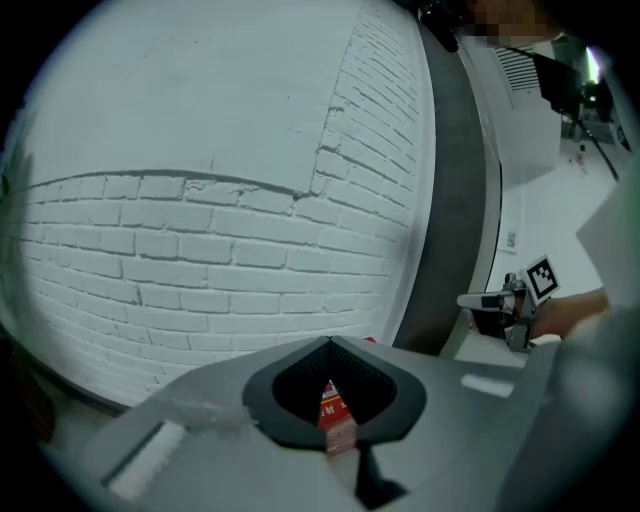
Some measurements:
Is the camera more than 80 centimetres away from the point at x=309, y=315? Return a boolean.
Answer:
False
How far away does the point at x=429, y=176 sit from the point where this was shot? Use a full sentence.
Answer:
The point at x=429, y=176 appears at a camera distance of 45.9 centimetres.
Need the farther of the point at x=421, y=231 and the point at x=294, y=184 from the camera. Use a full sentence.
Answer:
Comparing the point at x=421, y=231 with the point at x=294, y=184, the object at greater depth is the point at x=421, y=231.
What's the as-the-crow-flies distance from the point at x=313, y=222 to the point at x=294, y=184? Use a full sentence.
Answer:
The distance from the point at x=313, y=222 to the point at x=294, y=184 is 10.0 centimetres.
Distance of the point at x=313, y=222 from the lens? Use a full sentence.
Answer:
The depth of the point at x=313, y=222 is 36.2 centimetres.
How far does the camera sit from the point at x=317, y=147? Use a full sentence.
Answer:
The scene depth at the point at x=317, y=147 is 31.4 centimetres.
